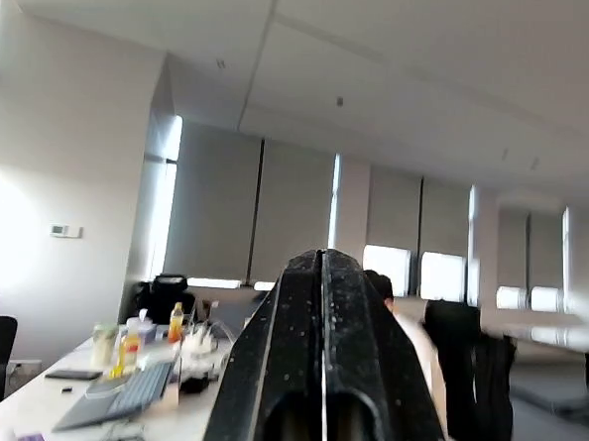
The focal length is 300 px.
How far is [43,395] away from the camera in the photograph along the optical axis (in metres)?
0.85

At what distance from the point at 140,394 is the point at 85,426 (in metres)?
0.13

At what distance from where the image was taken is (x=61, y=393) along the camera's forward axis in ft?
2.88

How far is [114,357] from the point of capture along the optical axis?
113.9 centimetres

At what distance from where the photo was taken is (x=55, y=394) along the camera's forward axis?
2.842 ft

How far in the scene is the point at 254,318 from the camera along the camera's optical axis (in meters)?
0.07

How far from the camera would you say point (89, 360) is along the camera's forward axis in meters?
1.15

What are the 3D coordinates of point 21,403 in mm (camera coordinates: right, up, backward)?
(-715, -480, -793)

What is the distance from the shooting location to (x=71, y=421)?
28.32 inches

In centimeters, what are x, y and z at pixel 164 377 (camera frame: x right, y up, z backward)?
(-39.2, -47.3, -90.8)

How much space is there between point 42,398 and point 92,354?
0.38m

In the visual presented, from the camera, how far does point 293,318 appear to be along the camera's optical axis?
63 millimetres

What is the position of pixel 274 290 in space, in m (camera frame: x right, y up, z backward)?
(-0.005, -0.017, -0.073)

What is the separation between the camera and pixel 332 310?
0.210 ft
